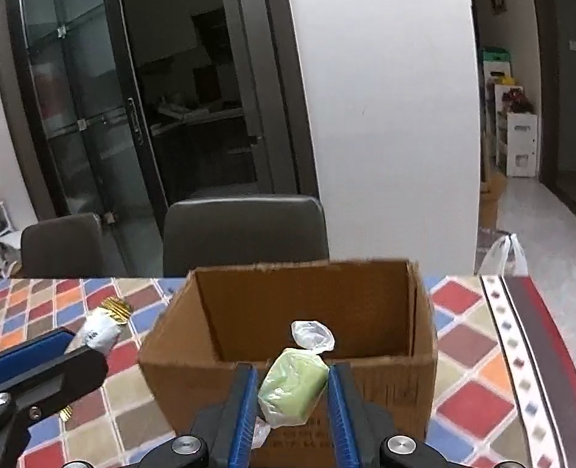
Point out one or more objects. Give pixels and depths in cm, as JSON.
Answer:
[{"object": "green candy", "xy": [291, 386], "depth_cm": 11.1}, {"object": "box", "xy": [358, 304], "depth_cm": 37.9}]

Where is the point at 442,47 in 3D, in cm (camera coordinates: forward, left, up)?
(104.7, -49.7, 62.0)

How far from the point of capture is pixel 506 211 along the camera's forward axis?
238.3cm

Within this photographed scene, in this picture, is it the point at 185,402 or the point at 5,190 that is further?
the point at 5,190

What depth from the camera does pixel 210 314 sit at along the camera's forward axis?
16.30 inches

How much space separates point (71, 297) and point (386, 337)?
0.666 m

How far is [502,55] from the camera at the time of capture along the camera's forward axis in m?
3.059

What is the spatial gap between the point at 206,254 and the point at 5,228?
185.4 centimetres

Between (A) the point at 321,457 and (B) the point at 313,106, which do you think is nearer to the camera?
(A) the point at 321,457

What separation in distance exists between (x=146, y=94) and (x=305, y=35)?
305.6 cm

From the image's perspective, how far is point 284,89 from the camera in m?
1.238

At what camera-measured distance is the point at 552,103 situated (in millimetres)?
2469

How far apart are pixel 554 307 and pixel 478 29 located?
12.278 feet

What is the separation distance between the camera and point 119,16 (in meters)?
1.299

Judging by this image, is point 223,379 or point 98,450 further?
point 98,450

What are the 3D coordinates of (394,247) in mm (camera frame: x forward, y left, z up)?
(1408, -412, -46)

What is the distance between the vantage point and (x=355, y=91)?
3.886ft

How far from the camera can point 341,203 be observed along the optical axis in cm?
138.0
